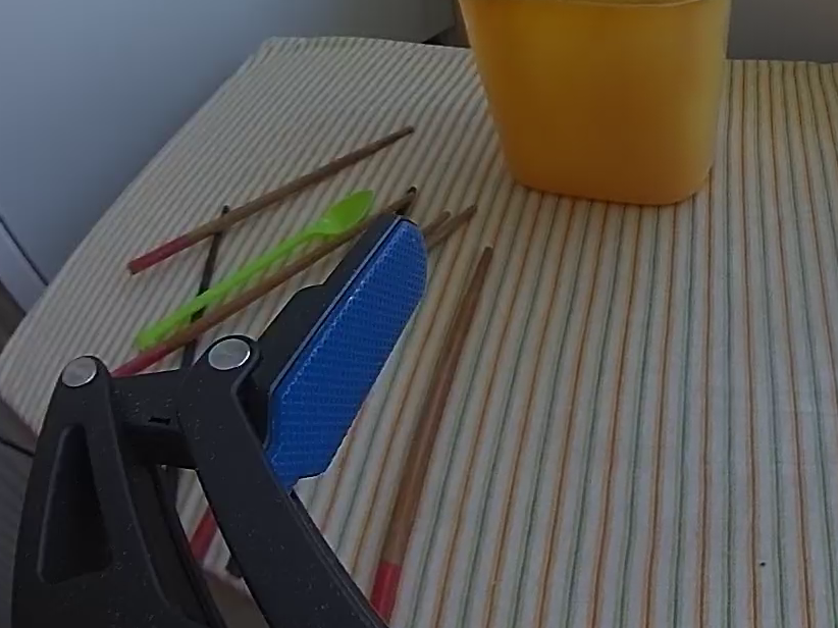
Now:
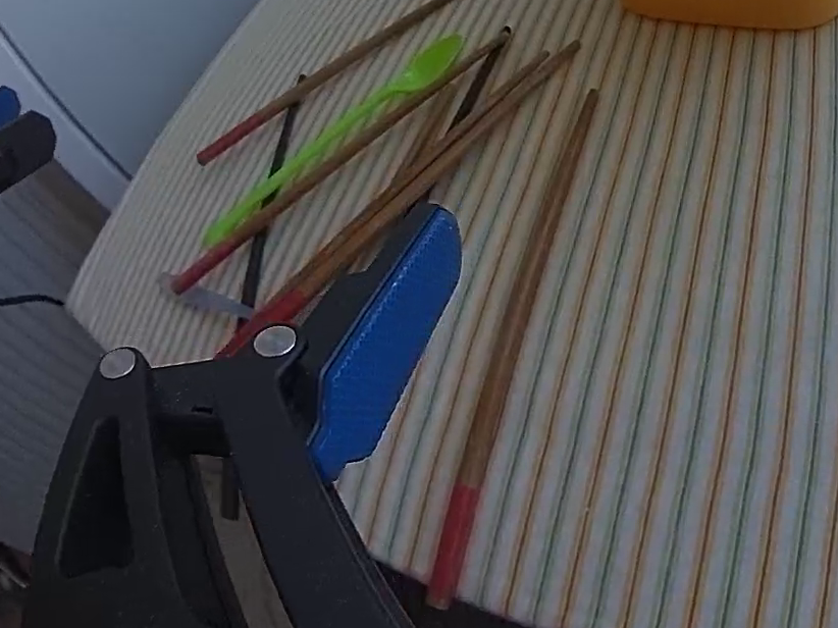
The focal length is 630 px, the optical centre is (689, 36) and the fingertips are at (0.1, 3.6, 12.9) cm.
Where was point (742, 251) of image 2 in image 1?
[614, 384]
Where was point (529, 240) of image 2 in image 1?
[436, 368]
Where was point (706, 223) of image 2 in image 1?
[584, 361]
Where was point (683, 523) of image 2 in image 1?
[575, 594]
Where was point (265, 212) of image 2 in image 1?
[194, 326]
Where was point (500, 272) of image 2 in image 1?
[412, 393]
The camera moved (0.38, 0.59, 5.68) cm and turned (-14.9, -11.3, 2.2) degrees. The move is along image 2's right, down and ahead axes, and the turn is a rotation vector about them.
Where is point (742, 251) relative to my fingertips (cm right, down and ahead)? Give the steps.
Same point in image 1: (614, 384)
Lens distortion: too large to triangulate
Depth ~ 21.1 cm
Right of the camera ~ 1.8 cm
Down from the camera ~ 7.5 cm
Offset = (right, down, depth) - fingertips = (1.8, 7.5, 21.1) - (0.1, 3.6, 12.9) = (1.7, 3.9, 8.2) cm
Would closing now pinch that exact spot? no
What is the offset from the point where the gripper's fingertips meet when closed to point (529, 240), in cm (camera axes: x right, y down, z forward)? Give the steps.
Same point in image 1: (436, 368)
Lens distortion: too large to triangulate
Depth ~ 22.4 cm
Right of the camera ~ -6.1 cm
Down from the camera ~ 7.7 cm
Offset = (right, down, depth) - fingertips = (-6.1, 7.7, 22.4) - (0.1, 3.6, 12.9) = (-6.2, 4.1, 9.5) cm
Would closing now pinch that exact spot? no
